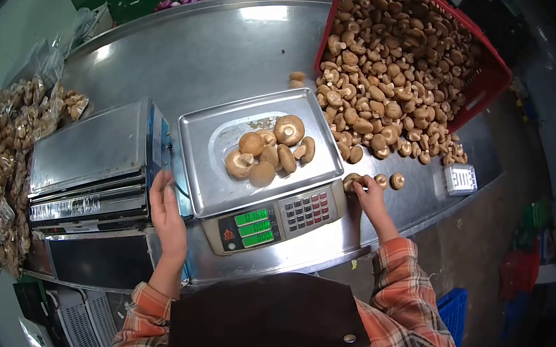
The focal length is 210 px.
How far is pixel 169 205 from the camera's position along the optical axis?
11.71 inches

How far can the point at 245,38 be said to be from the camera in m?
0.677

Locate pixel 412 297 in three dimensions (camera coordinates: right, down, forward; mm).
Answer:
(214, 199, 246)

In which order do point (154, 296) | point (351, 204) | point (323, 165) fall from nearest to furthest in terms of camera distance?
point (154, 296) < point (323, 165) < point (351, 204)

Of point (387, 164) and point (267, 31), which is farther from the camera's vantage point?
point (267, 31)

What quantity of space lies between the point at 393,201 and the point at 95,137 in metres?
0.812

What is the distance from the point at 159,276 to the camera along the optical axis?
10.91 inches

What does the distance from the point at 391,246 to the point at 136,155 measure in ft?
1.794

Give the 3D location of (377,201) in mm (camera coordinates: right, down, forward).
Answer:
(231, 67, 455)

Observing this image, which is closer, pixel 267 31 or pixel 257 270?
pixel 257 270

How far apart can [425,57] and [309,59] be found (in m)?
0.433

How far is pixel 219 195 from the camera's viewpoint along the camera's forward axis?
419 millimetres

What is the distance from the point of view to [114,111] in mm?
376

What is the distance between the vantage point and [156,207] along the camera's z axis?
0.964 feet

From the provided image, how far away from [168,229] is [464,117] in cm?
92.4

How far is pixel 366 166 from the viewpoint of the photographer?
1.911 feet

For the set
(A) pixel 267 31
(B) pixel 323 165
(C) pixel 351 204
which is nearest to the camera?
(B) pixel 323 165

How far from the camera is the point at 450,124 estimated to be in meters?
0.605

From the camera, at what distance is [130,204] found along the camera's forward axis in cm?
33.3

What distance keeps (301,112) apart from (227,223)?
30.7cm

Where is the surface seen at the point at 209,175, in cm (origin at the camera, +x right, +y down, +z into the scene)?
(-14.2, 0.4, 43.1)

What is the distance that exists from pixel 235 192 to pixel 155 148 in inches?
8.18
